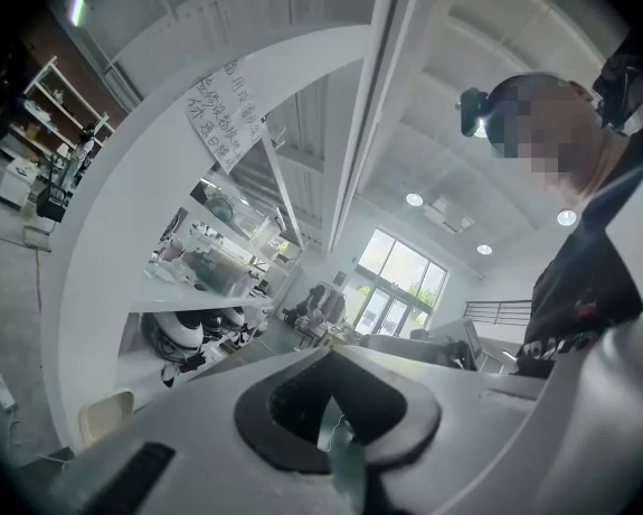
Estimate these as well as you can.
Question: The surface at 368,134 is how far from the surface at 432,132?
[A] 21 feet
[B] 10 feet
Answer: [B] 10 feet

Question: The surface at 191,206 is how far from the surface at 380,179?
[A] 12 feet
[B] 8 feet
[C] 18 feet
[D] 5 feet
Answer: [C] 18 feet

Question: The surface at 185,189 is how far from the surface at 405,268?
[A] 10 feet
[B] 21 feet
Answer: [B] 21 feet

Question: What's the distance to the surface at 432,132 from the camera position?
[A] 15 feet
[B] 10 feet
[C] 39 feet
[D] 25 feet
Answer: [B] 10 feet

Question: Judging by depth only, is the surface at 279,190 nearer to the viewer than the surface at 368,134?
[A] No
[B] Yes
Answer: [B] Yes

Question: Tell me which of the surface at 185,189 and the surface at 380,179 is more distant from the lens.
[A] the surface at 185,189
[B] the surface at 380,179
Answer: [B] the surface at 380,179

